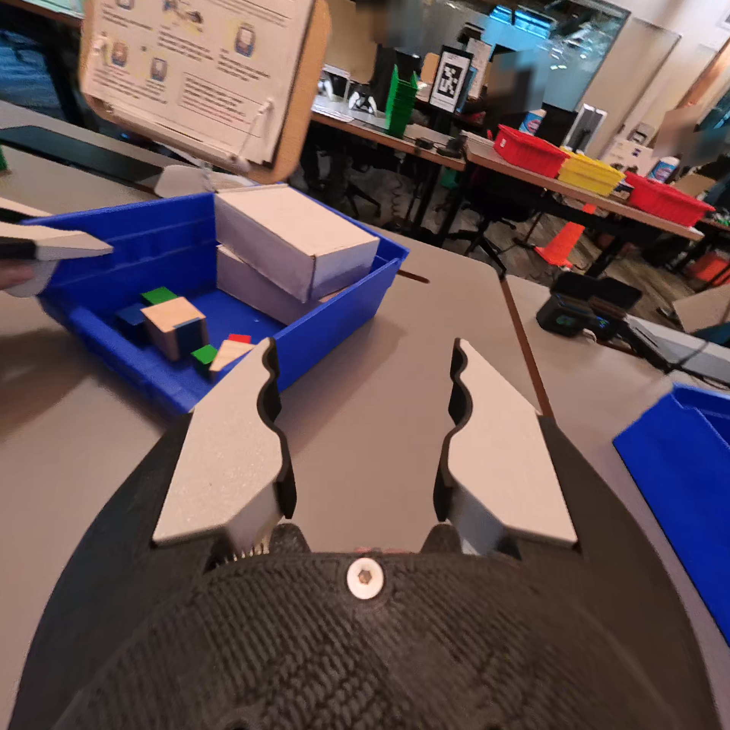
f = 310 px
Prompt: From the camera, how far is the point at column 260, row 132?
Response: 0.431 m

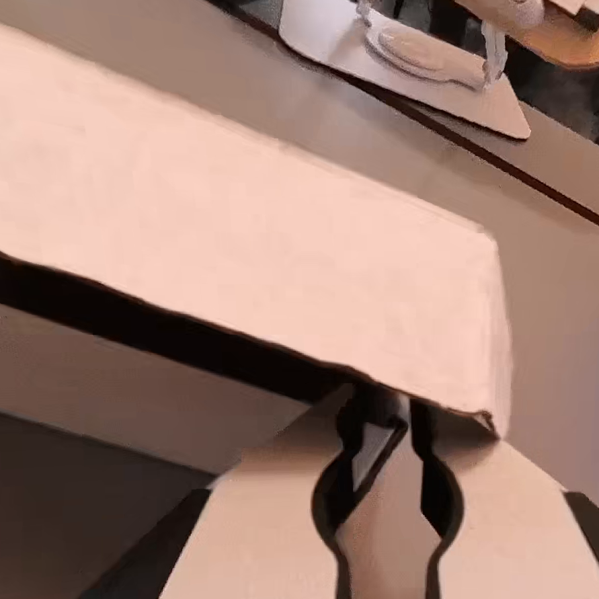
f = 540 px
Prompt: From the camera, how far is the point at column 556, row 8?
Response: 0.369 m

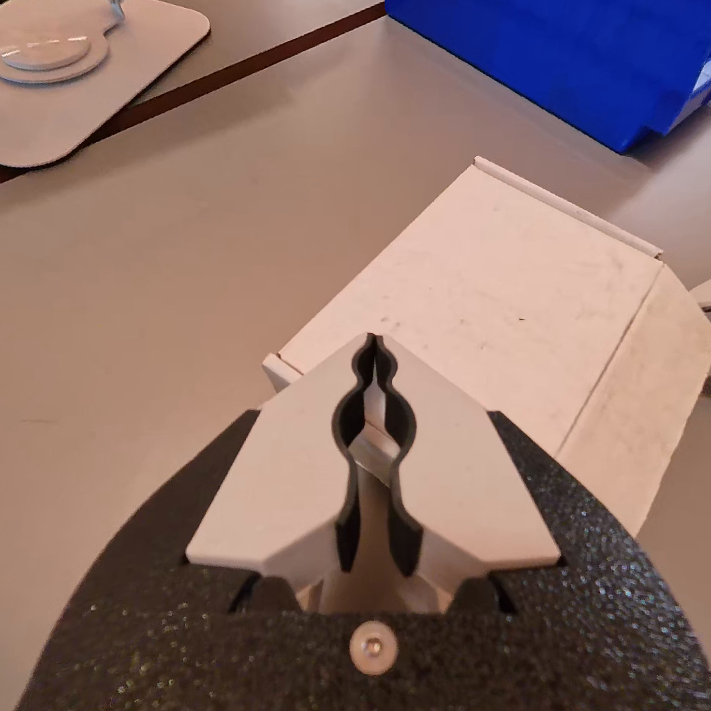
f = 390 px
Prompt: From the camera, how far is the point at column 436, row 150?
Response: 0.298 m

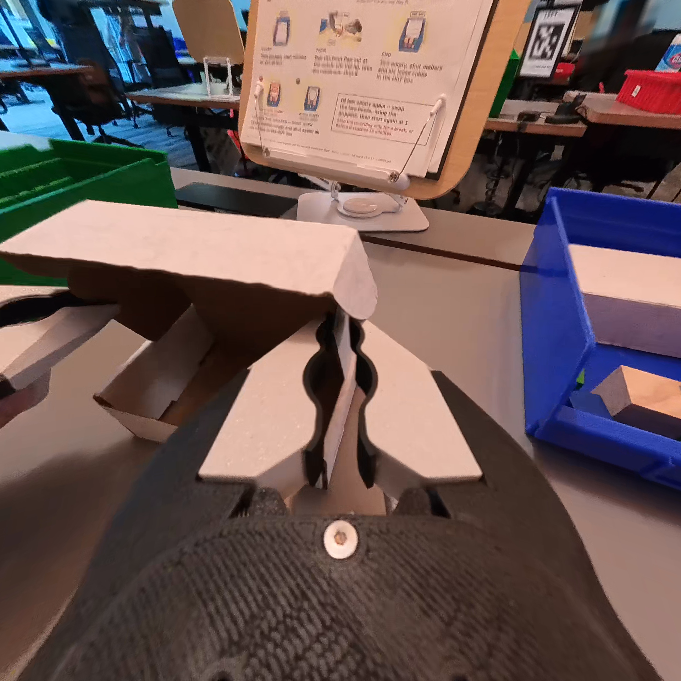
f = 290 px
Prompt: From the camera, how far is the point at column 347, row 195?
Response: 0.566 m

